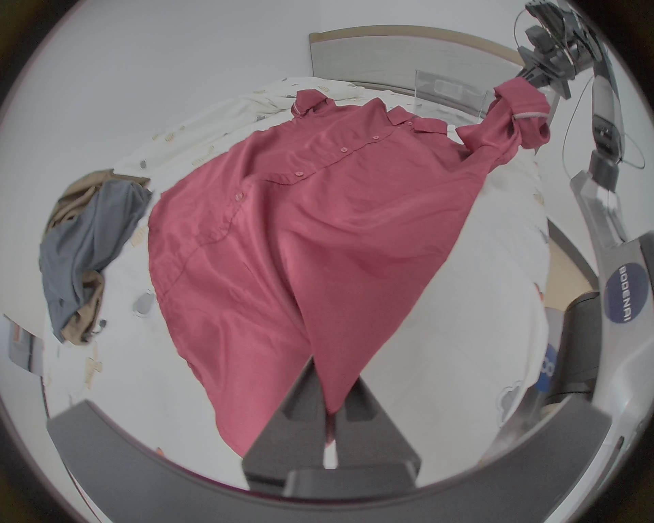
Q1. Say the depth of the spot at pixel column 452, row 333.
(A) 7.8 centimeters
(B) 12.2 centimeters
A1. B

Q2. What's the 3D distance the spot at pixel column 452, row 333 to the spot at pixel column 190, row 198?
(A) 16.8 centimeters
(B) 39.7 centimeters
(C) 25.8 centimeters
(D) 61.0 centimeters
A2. B

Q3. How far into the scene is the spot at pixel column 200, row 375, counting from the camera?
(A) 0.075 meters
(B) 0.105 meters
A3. B

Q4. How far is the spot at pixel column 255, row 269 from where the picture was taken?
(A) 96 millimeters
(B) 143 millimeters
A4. B

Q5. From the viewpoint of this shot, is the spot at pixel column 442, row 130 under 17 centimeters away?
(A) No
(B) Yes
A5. A

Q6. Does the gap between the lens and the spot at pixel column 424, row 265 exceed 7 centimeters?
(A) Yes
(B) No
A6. A

